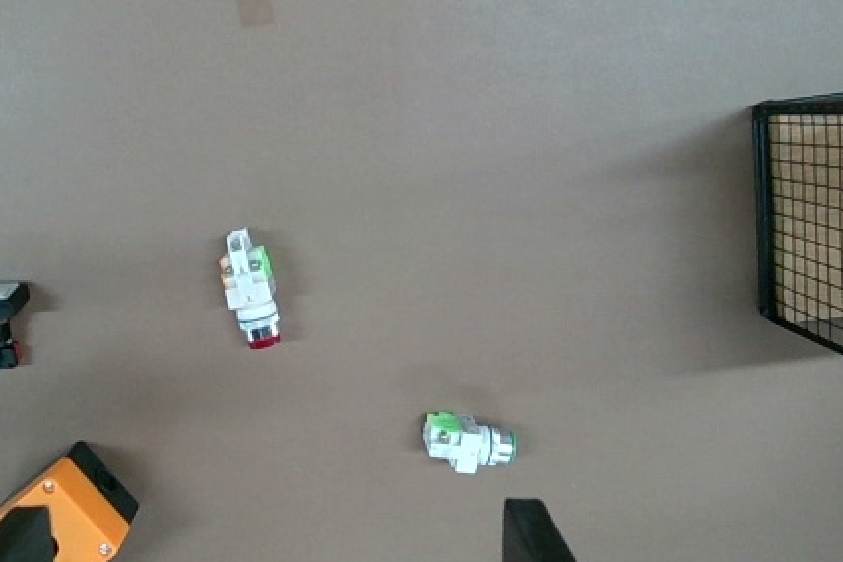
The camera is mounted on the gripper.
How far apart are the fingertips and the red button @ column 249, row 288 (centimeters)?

35.6

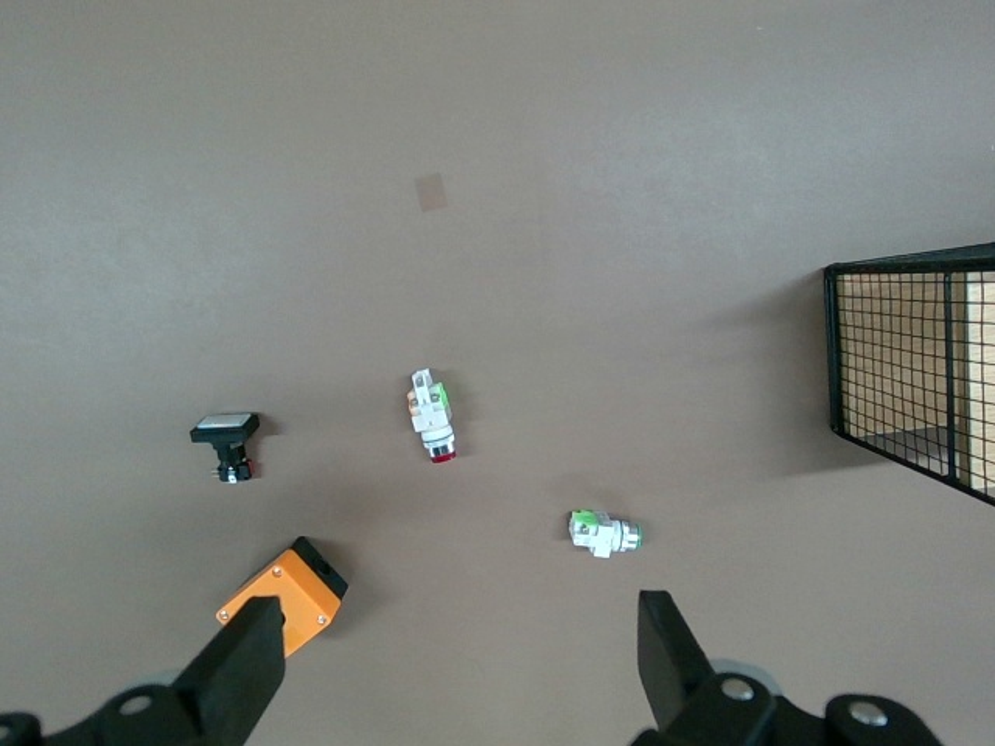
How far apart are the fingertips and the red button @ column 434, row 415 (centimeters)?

36.3

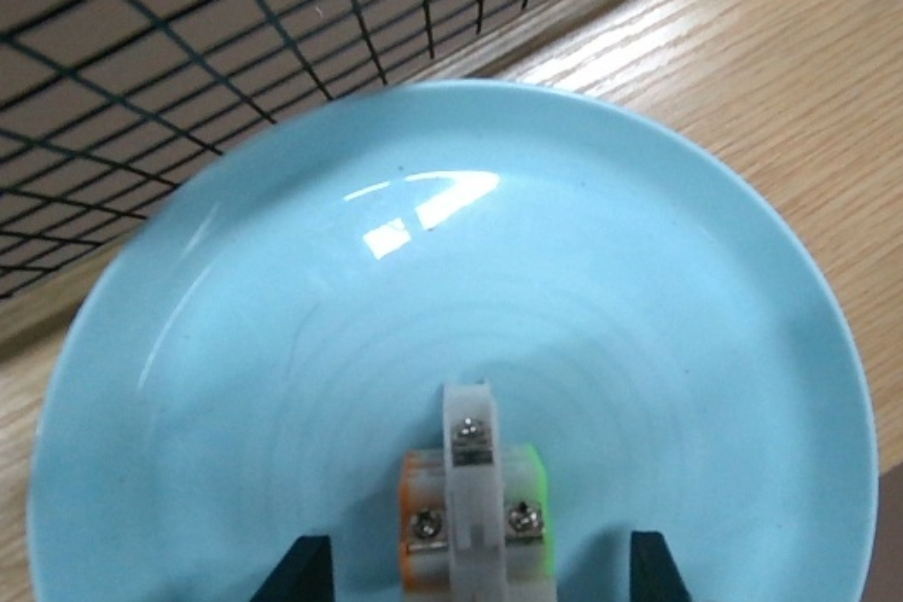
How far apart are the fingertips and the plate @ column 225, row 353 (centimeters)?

7.8

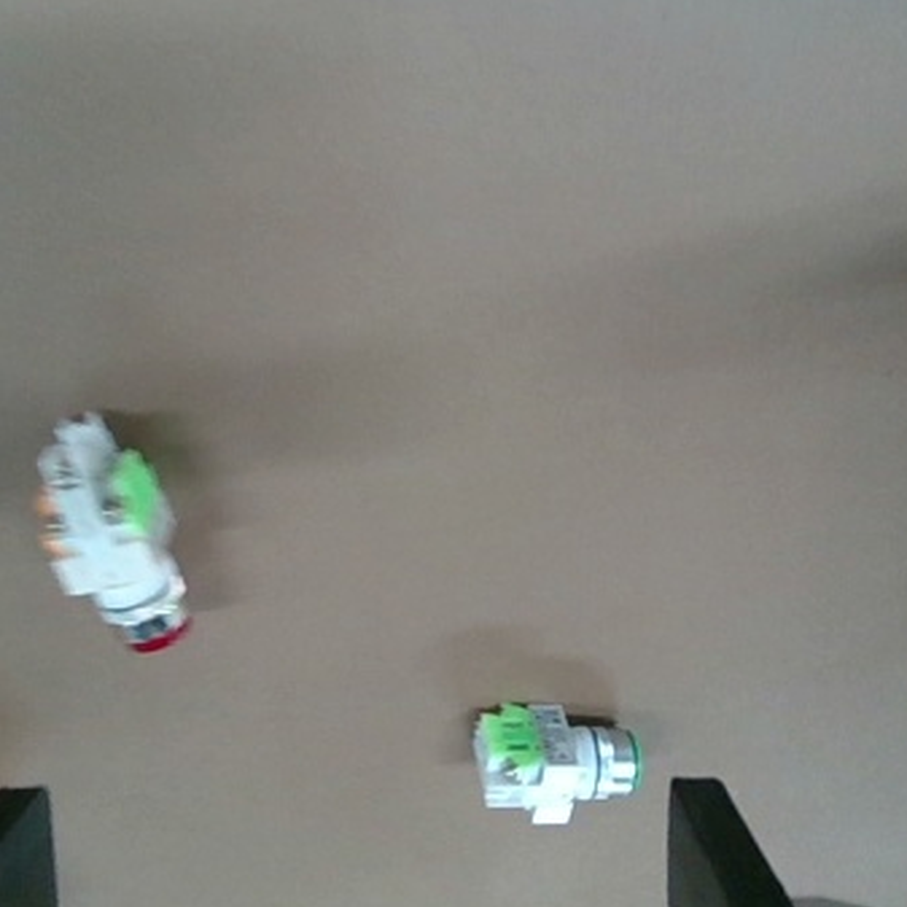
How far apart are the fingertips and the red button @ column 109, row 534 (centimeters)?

19.7

